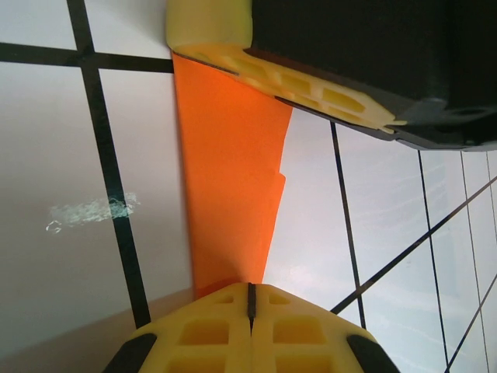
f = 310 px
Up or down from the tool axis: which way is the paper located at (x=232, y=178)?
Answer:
up
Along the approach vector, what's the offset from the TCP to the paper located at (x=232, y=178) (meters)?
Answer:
0.021 meters
